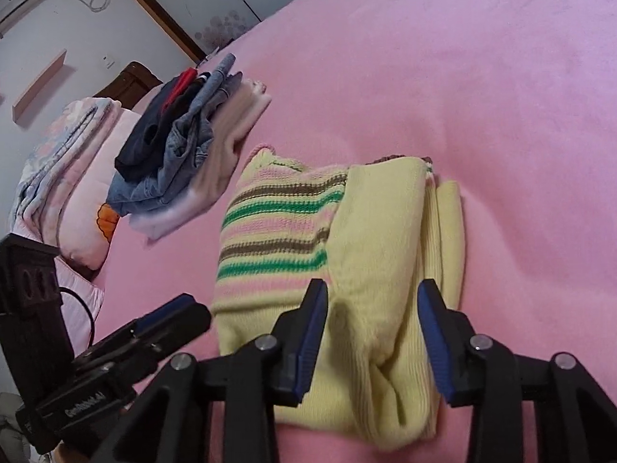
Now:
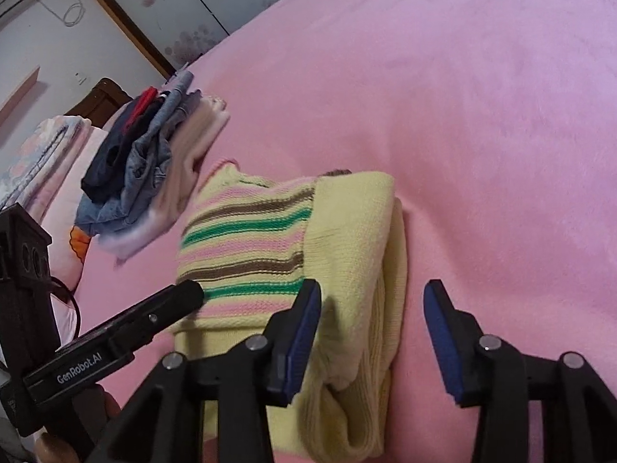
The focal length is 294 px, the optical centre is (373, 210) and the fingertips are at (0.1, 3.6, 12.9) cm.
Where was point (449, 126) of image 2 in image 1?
[504, 118]
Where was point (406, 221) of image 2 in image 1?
[463, 206]
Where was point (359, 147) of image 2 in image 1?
[413, 134]
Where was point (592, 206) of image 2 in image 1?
out of view
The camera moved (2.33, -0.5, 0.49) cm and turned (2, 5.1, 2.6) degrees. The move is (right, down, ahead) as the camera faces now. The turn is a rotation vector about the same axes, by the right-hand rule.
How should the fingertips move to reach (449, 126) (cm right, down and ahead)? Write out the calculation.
In image 1: (504, 118)
Lens distortion: too large to triangulate
Depth by eye ≈ 21.7 cm
Right of the camera ≈ 5.9 cm
Down from the camera ≈ -6.5 cm
Offset = (right, down, depth) - fingertips = (5.9, -6.5, 21.7) - (0.1, 3.6, 12.9) = (5.8, -10.1, 8.8) cm
If I closed now, would that point be between the fingertips? no
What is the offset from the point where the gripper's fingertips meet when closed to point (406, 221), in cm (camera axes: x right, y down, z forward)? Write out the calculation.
In image 1: (463, 206)
Lens distortion: too large to triangulate
Depth by eye ≈ 19.4 cm
Right of the camera = (x - centre x) · depth / focal length = (406 - 373) · 19.4 / 294 = 2.2 cm
Down from the camera = (y - centre y) · depth / focal length = (221 - 210) · 19.4 / 294 = 0.7 cm
Offset = (right, down, depth) - fingertips = (2.2, 0.7, 19.4) - (0.1, 3.6, 12.9) = (2.1, -2.9, 6.5) cm
If I closed now, would that point be between the fingertips? no
